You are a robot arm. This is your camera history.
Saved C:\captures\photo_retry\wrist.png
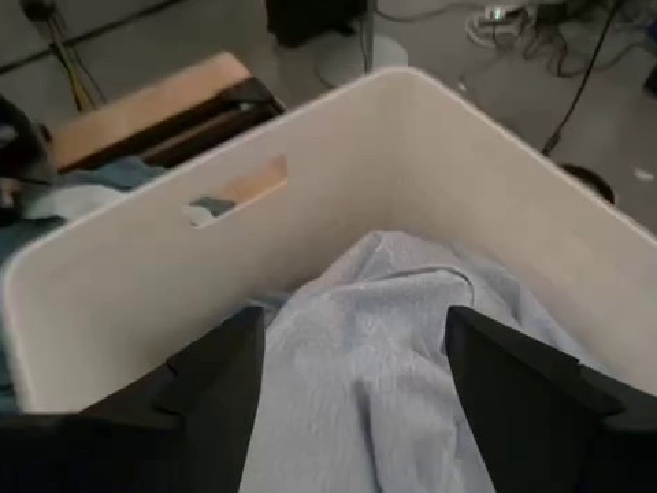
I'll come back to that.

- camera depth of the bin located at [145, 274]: 309 millimeters
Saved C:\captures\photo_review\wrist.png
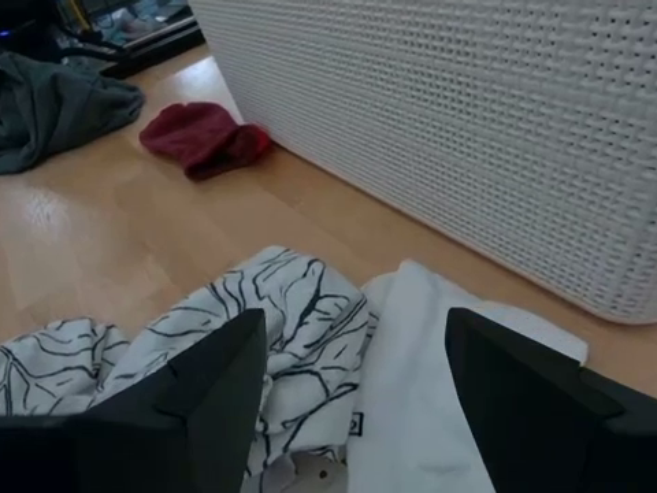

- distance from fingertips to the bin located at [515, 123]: 99 millimeters
